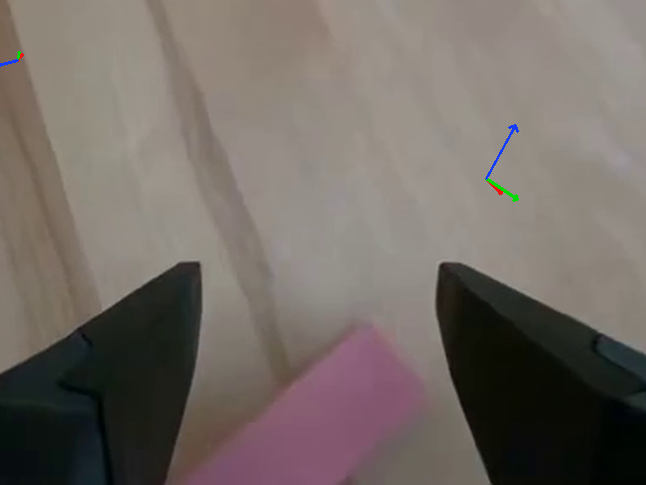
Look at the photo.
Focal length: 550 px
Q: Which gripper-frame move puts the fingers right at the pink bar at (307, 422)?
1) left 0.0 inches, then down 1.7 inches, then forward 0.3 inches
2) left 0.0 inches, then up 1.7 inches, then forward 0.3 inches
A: 1) left 0.0 inches, then down 1.7 inches, then forward 0.3 inches
